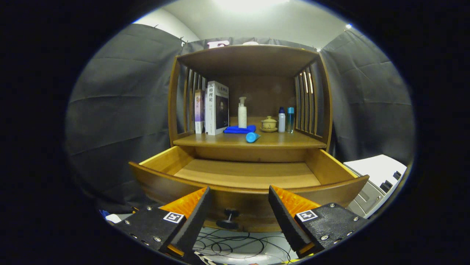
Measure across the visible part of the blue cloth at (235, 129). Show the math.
Real size ≈ 14.6 cm
Endpoints: (224, 130), (255, 129)
Apparent size = √((255 - 224)² + (130 - 129)²) = 31 px
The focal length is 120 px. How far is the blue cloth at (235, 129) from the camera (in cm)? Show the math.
Distance from the camera = focal length · real size / apparent size = 120 · 14.6 / 31 = 56.5 cm
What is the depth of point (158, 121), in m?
0.827
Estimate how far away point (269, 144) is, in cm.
35.1
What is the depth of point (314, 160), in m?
0.366
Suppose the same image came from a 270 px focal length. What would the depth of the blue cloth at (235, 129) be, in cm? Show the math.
Distance from the camera = focal length · real size / apparent size = 270 · 14.6 / 31 = 127.2 cm
